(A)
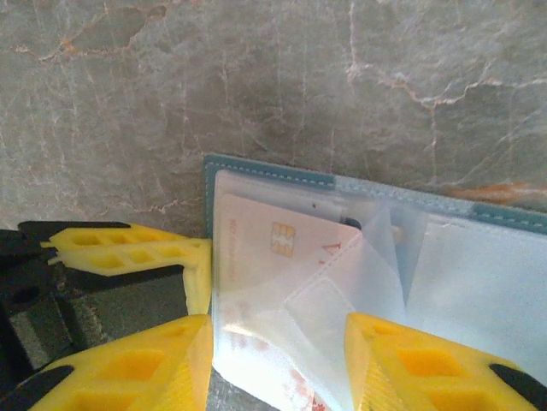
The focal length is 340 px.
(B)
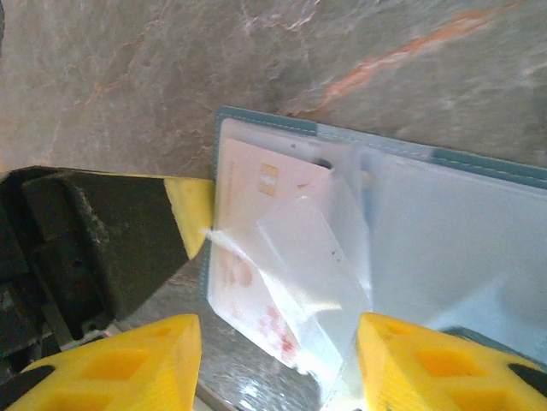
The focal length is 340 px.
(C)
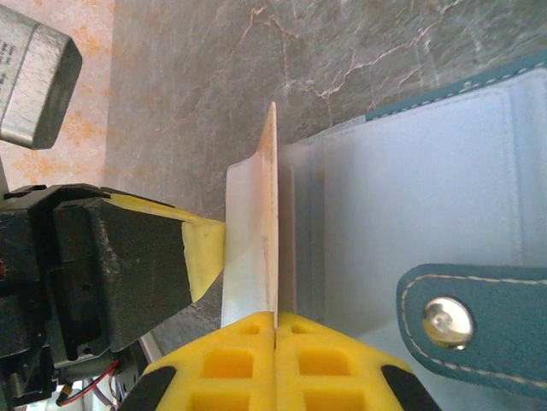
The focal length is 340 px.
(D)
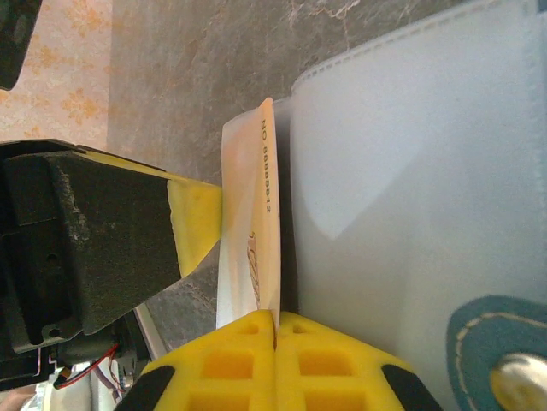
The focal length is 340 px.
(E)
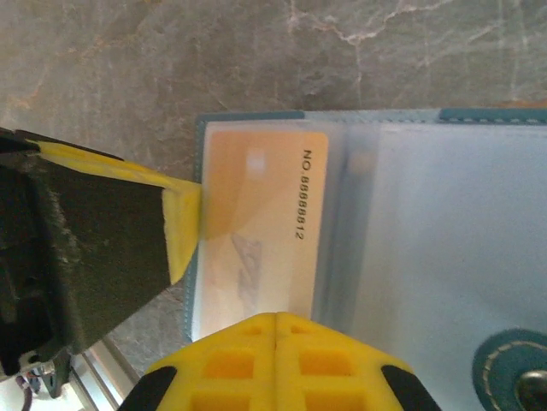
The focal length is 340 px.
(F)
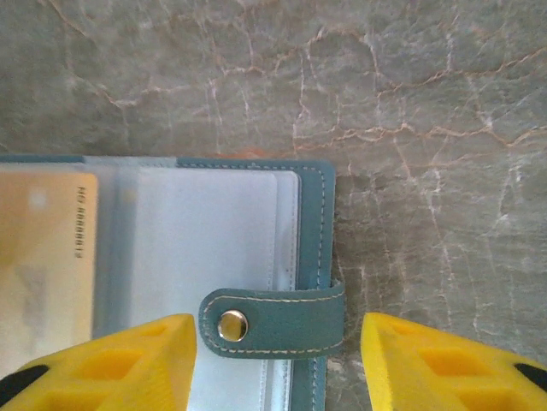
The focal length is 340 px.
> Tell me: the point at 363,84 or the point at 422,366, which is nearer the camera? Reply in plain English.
Going with the point at 422,366.
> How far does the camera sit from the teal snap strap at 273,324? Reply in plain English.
Estimated at 10.4 cm.
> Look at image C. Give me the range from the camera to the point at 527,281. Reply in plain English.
The depth is 6.5 cm.
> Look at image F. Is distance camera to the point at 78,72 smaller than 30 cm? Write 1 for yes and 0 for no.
1
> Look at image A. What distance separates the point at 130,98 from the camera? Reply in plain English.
Depth: 15.7 cm.
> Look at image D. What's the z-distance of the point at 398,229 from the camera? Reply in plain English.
It's about 7.3 cm away.
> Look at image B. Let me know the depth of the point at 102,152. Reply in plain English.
The point at 102,152 sits about 25.0 cm away.
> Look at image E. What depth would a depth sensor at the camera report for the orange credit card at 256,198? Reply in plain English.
About 10.7 cm.
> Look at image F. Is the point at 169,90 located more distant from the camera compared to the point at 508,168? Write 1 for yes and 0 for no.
1
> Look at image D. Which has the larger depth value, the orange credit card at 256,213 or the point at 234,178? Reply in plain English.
The point at 234,178 is more distant.
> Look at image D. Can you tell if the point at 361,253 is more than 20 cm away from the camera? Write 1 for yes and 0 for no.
0
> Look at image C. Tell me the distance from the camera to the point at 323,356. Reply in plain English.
Approximately 7.2 cm.
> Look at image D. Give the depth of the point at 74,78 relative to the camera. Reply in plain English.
Its depth is about 55.3 cm.
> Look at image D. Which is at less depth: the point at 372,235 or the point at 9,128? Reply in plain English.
The point at 372,235 is nearer the lens.
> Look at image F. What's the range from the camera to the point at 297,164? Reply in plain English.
Around 11.8 cm.
